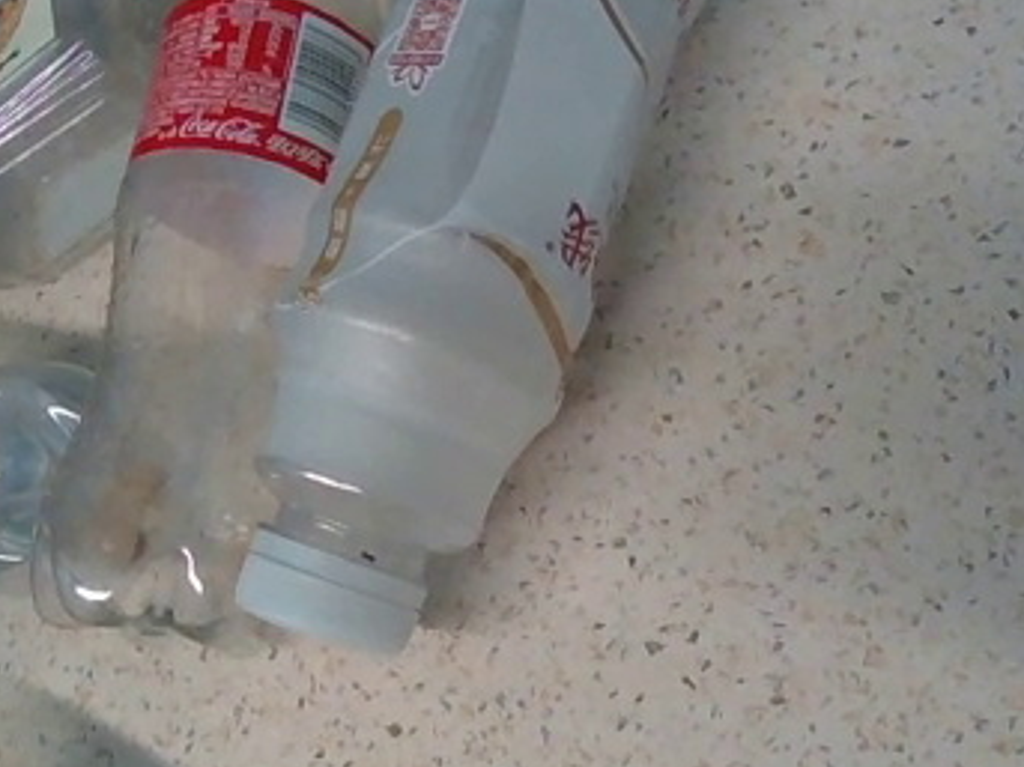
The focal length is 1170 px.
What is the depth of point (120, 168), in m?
0.351
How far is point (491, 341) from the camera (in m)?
0.245
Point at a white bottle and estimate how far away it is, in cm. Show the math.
Pixel: (431, 323)
Opposite edges: (340, 166), (592, 258)
Apparent span = sqrt((592 - 340)^2 + (258 - 166)^2) = 268 px
Real span: about 5.7 cm
Depth = focal length * real span / apparent span = 1170 * 5.7 / 268 = 24.9 cm
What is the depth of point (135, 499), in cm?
27.3
